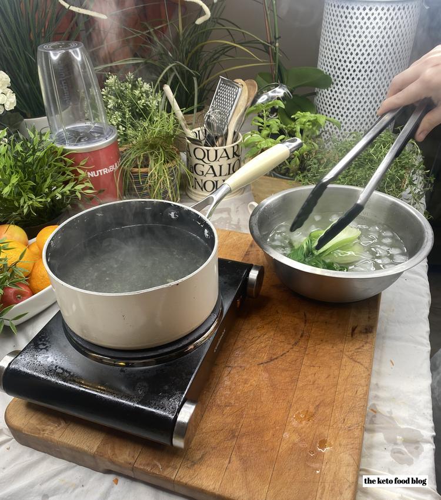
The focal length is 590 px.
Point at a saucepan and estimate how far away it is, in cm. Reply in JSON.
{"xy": [156, 301], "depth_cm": 66.2}
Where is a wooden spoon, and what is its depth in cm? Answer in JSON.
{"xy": [237, 112], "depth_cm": 108.8}
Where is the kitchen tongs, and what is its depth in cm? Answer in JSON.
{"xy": [373, 179], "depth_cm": 82.2}
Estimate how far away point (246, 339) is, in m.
0.81
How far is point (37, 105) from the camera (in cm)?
115.8
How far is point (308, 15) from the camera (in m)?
1.43
